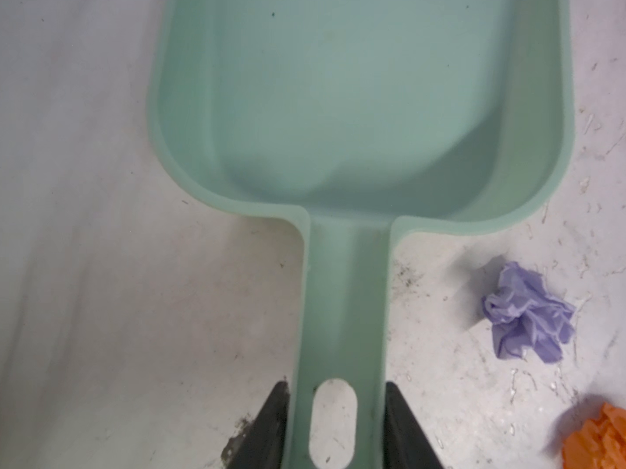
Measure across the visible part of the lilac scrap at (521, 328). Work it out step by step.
Actual span ≈ 2.9 cm
Edge pixels: (507, 358), (543, 285)
Span in the image = √((543 − 507)² + (358 − 285)²) = 81 px
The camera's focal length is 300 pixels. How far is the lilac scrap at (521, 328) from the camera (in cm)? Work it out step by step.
Depth = focal length × actual span ÷ span in the image = 300 × 2.9 ÷ 81 = 10.7 cm
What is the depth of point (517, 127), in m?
0.122
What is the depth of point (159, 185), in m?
0.125
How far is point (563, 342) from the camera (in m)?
0.111
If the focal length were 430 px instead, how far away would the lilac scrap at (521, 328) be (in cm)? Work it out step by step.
Depth = focal length × actual span ÷ span in the image = 430 × 2.9 ÷ 81 = 15.4 cm
